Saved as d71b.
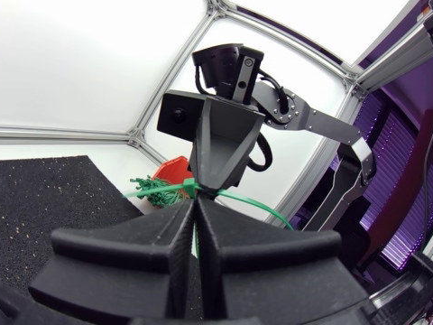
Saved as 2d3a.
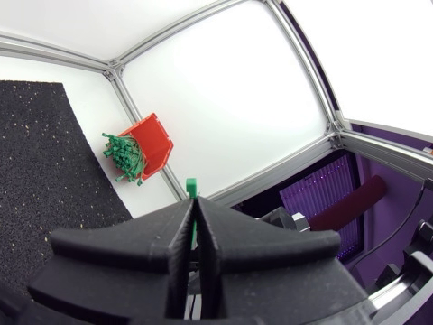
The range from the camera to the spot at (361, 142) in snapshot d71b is 0.363 m.
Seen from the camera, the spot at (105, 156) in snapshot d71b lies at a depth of 0.649 m.
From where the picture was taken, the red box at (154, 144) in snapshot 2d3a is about 0.713 m away.
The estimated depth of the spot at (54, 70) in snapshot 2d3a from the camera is 0.387 m.
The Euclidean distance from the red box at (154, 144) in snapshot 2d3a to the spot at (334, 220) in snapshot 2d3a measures 2.458 m.
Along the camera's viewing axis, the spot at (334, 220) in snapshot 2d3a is 2.245 m out.
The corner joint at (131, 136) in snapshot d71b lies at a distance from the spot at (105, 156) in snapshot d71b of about 0.239 m.
